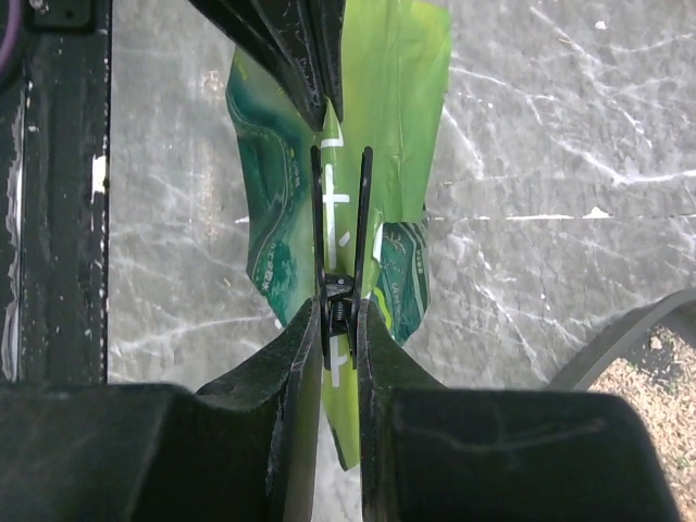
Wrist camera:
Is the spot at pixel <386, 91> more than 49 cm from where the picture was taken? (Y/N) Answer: N
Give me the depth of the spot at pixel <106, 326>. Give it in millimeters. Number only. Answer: 335
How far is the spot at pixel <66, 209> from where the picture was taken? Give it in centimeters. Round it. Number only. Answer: 34
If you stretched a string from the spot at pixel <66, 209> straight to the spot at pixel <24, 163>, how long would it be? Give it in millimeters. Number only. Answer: 48
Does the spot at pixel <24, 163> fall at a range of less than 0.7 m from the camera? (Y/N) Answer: Y
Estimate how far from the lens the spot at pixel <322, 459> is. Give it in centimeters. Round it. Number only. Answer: 34
